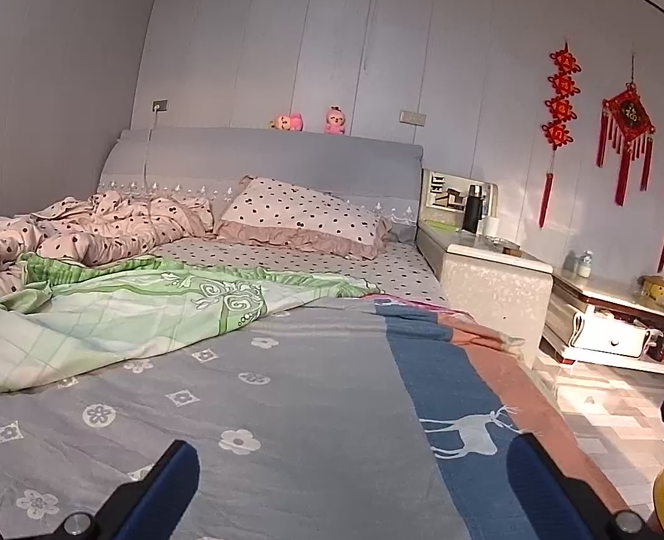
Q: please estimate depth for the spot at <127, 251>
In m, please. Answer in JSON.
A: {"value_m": 1.305}
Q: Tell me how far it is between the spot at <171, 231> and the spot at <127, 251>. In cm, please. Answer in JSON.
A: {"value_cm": 33.9}
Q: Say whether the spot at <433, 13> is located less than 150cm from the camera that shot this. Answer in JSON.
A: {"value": false}
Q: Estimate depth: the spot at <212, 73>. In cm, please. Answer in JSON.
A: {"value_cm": 233.7}
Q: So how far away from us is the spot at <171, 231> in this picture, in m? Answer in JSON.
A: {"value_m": 1.628}
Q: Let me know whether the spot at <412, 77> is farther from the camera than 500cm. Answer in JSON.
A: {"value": false}
